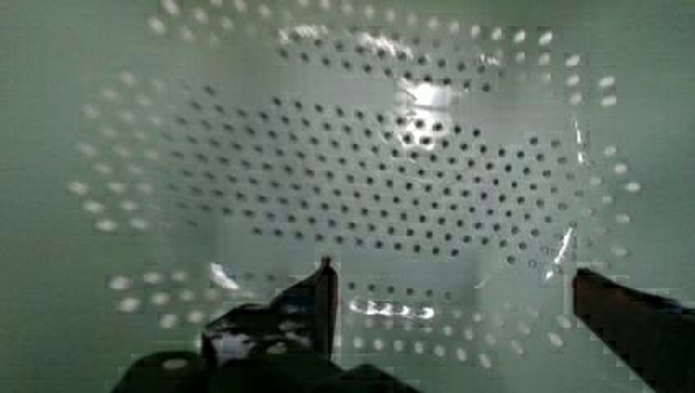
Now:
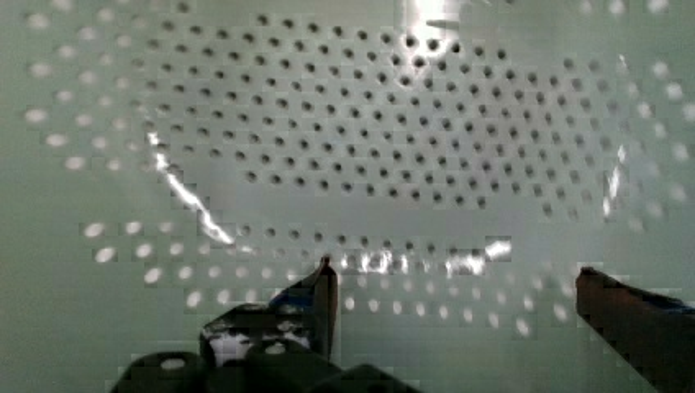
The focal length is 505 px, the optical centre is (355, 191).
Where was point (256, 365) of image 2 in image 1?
on the gripper
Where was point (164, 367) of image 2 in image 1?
on the gripper
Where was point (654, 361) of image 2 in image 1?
on the gripper
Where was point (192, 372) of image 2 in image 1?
on the gripper
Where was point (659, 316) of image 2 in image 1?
on the gripper
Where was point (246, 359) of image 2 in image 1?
on the gripper
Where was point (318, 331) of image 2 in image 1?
on the gripper
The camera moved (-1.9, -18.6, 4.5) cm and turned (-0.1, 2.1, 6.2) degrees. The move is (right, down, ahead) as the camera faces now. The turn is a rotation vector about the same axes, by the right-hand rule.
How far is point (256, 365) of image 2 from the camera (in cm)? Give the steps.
Match in image 1: it moves with the camera, so can't triangulate
Depth by eye ~ 9.9 cm
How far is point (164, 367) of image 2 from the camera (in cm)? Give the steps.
Match in image 1: it moves with the camera, so can't triangulate
Depth by eye ~ 9.5 cm
